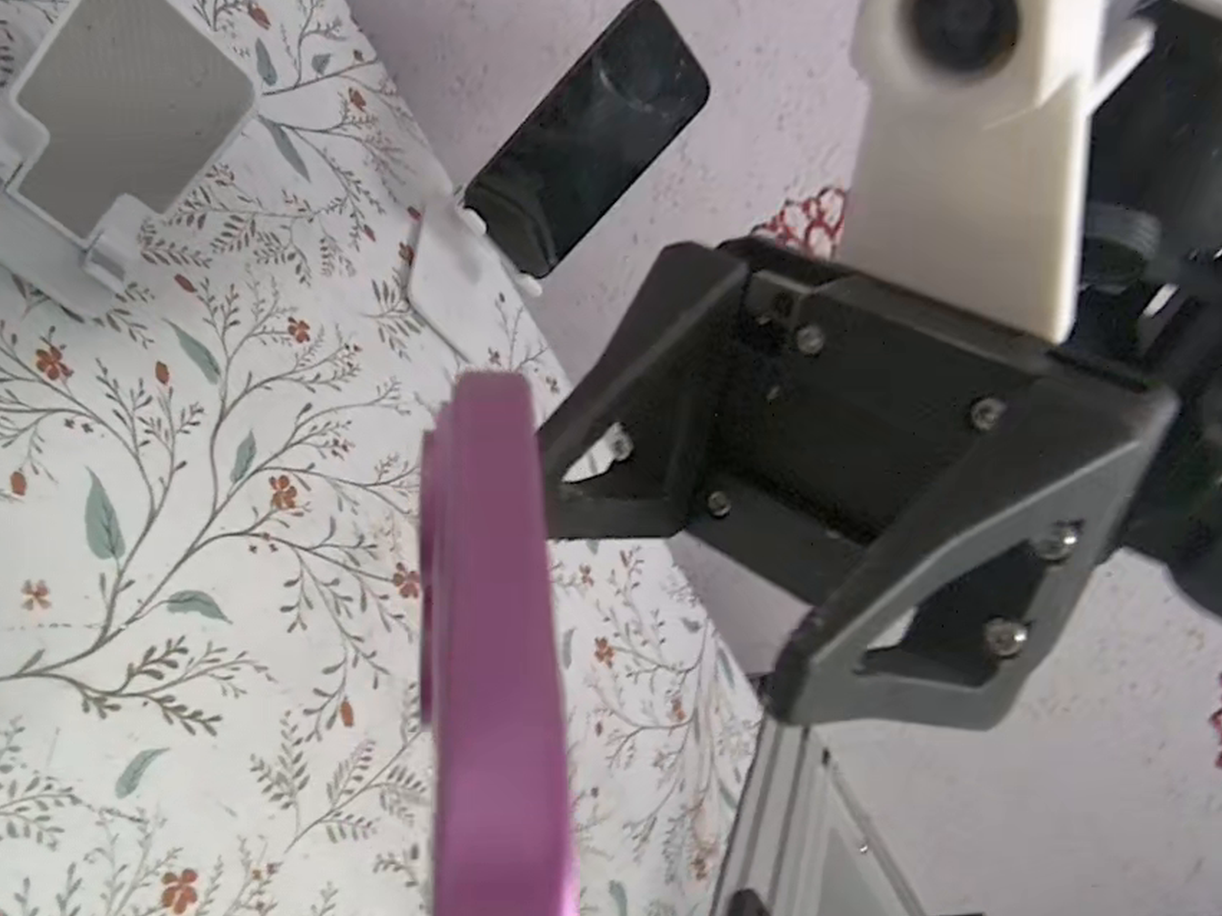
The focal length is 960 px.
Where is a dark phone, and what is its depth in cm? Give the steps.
Pixel: (631, 91)
Endpoints: (544, 97), (635, 181)
Size in pixels = sqrt((635 - 544)^2 + (181 - 97)^2) = 124 px
True size ≈ 6.8 cm
Distance = focal length * true size / size in pixels = 960 * 6.8 / 124 = 52.6 cm
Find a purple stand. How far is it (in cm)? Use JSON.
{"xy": [468, 659], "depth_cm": 6.4}
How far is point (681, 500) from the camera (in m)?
0.237
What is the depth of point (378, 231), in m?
0.562
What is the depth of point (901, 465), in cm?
21.2
